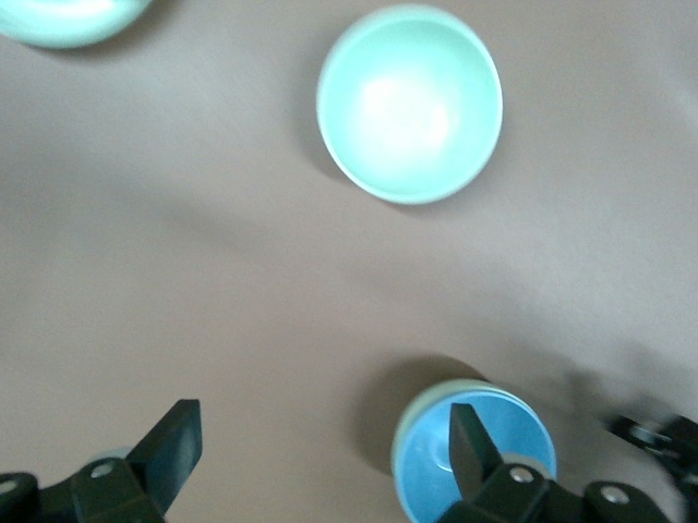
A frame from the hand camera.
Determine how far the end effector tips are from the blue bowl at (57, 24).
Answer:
about 38.1cm
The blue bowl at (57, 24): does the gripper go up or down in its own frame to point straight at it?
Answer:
up
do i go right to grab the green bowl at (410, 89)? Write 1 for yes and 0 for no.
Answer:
1
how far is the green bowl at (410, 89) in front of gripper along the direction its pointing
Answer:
about 19.6cm
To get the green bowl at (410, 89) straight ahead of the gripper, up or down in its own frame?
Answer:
up
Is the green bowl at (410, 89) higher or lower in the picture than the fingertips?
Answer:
higher
